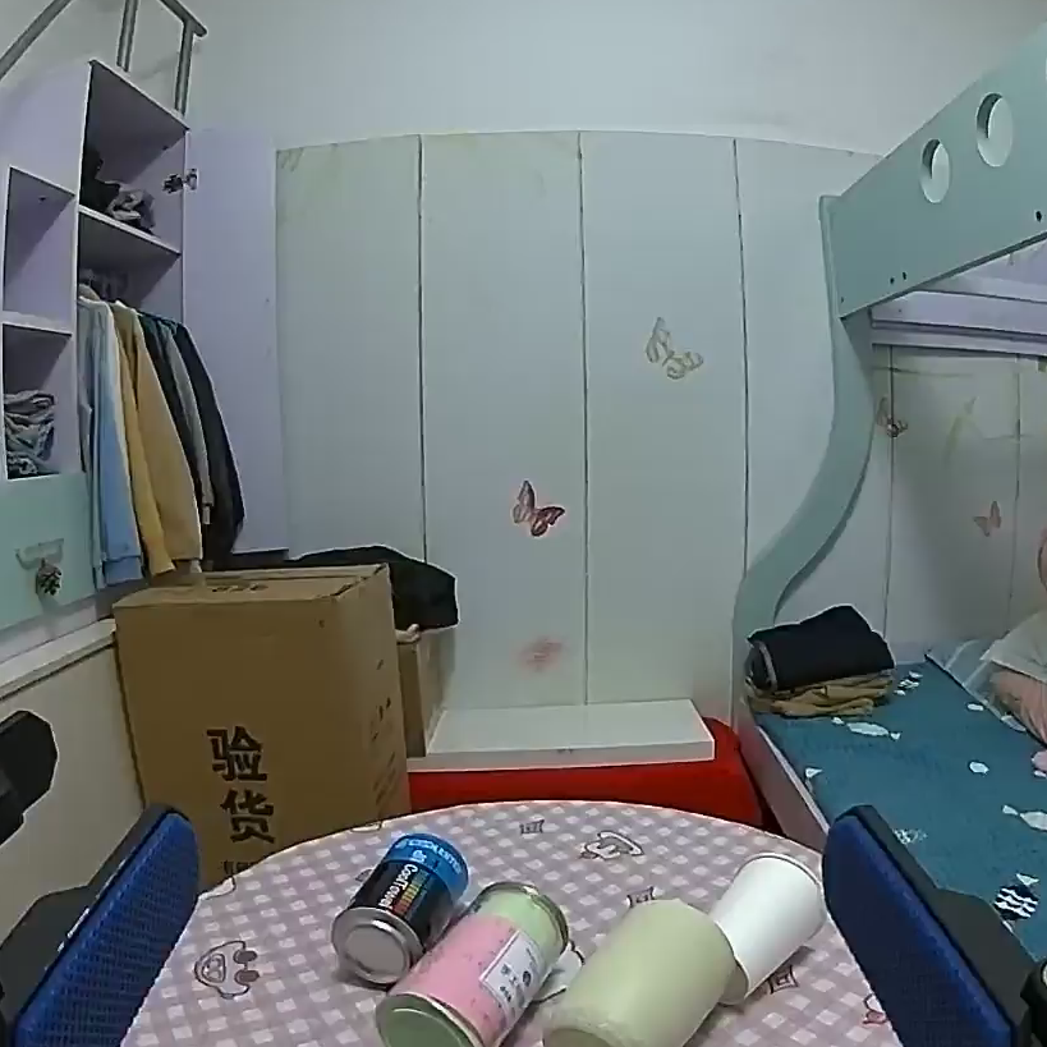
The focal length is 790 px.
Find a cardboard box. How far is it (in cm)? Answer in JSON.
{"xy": [419, 651], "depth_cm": 171.0}
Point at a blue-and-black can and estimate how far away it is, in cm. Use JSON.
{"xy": [405, 905], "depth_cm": 48.1}
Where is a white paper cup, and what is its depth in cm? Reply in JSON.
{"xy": [767, 910], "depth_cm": 45.0}
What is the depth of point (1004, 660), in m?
1.556
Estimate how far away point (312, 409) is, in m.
1.905
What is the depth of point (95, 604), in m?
1.389
